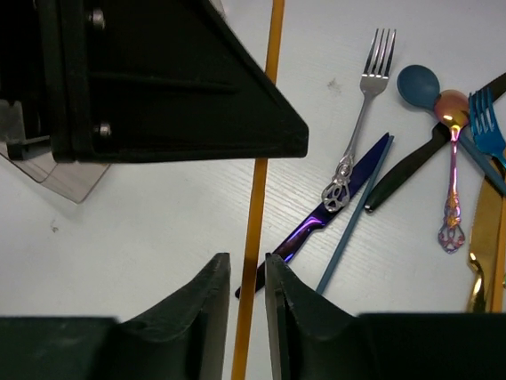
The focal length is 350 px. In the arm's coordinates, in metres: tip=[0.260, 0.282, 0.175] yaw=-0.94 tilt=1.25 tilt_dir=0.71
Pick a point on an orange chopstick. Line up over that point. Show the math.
Orange chopstick: pixel (502, 231)
Where the gripper would land: (297, 309)
Gap right in the picture ≈ 0.171 m
Gap up in the picture ≈ 0.054 m
Picture right, in the arm's axes = (cos(yaw), sin(yaw)) = (cos(-0.94), sin(-0.94)) = (0.590, -0.808)
Picture up, in the arm's axes = (-sin(yaw), cos(yaw)) = (0.808, 0.590)
Move = gap right × picture right + gap up × picture up = 0.171 × (0.590, -0.808) + 0.054 × (0.808, 0.590) = (0.145, -0.106) m
Goal = tip + move = (0.260, 0.282) + (0.145, -0.106) = (0.405, 0.176) m
Distance to move = √(0.145² + (-0.106)²) = 0.180 m
Lined up to begin with (within 0.02 m)? 0.180 ≥ 0.02, so no
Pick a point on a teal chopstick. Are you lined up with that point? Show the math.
Teal chopstick: pixel (336, 255)
Where the gripper would land: (297, 309)
Gap right in the picture ≈ 0.037 m
Gap up in the picture ≈ 0.044 m
Picture right, in the arm's axes = (cos(yaw), sin(yaw)) = (cos(-0.94), sin(-0.94)) = (0.590, -0.808)
Picture up, in the arm's axes = (-sin(yaw), cos(yaw)) = (0.808, 0.590)
Move = gap right × picture right + gap up × picture up = 0.037 × (0.590, -0.808) + 0.044 × (0.808, 0.590) = (0.057, -0.004) m
Goal = tip + move = (0.260, 0.282) + (0.057, -0.004) = (0.317, 0.278) m
Distance to move = √(0.057² + (-0.004)²) = 0.057 m
Lined up (within 0.02 m)? 0.057 ≥ 0.02, so no
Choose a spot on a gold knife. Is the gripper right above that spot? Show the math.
Gold knife: pixel (483, 253)
Where the gripper would land: (297, 309)
Gap right in the picture ≈ 0.153 m
Gap up in the picture ≈ 0.038 m
Picture right, in the arm's axes = (cos(yaw), sin(yaw)) = (cos(-0.94), sin(-0.94)) = (0.590, -0.808)
Picture up, in the arm's axes = (-sin(yaw), cos(yaw)) = (0.808, 0.590)
Move = gap right × picture right + gap up × picture up = 0.153 × (0.590, -0.808) + 0.038 × (0.808, 0.590) = (0.121, -0.101) m
Goal = tip + move = (0.260, 0.282) + (0.121, -0.101) = (0.381, 0.181) m
Distance to move = √(0.121² + (-0.101)²) = 0.158 m
Lined up (within 0.02 m)? 0.158 ≥ 0.02, so no
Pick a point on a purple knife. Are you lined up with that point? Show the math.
Purple knife: pixel (318, 218)
Where the gripper would land: (297, 309)
Gap right in the picture ≈ 0.025 m
Gap up in the picture ≈ 0.081 m
Picture right, in the arm's axes = (cos(yaw), sin(yaw)) = (cos(-0.94), sin(-0.94)) = (0.590, -0.808)
Picture up, in the arm's axes = (-sin(yaw), cos(yaw)) = (0.808, 0.590)
Move = gap right × picture right + gap up × picture up = 0.025 × (0.590, -0.808) + 0.081 × (0.808, 0.590) = (0.080, 0.028) m
Goal = tip + move = (0.260, 0.282) + (0.080, 0.028) = (0.340, 0.310) m
Distance to move = √(0.080² + 0.028²) = 0.085 m
Lined up (within 0.02 m)? 0.085 ≥ 0.02, so no
